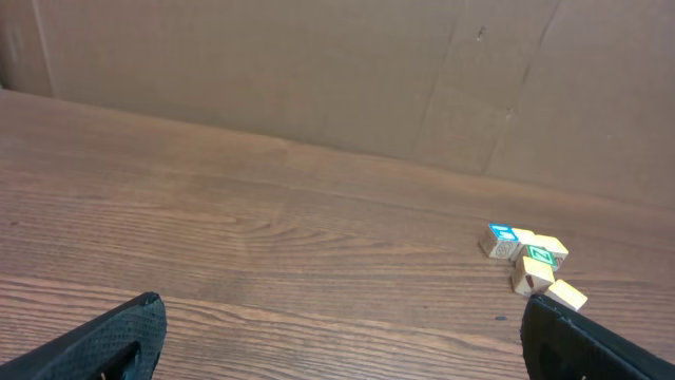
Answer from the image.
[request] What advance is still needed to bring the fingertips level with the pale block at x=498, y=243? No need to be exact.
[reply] Around 0.27 m
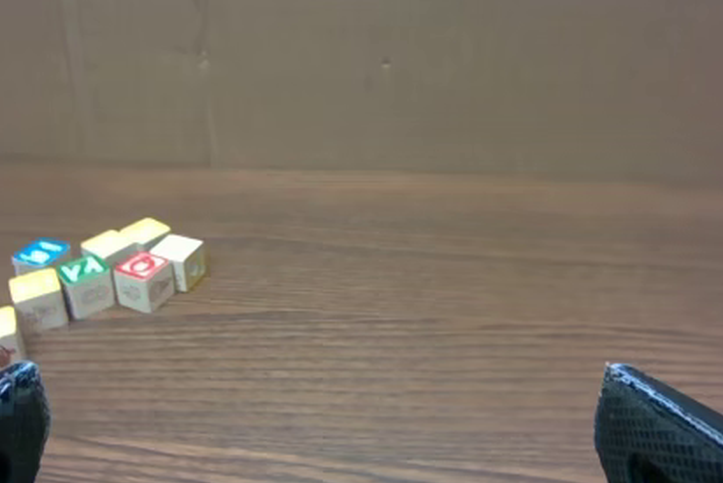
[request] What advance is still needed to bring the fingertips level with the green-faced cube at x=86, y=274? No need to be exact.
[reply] Around 0.26 m
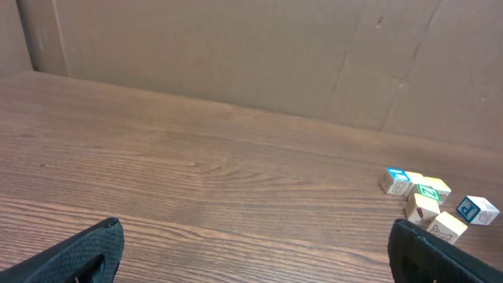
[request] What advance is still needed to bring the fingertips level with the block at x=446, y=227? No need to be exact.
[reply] Around 0.17 m
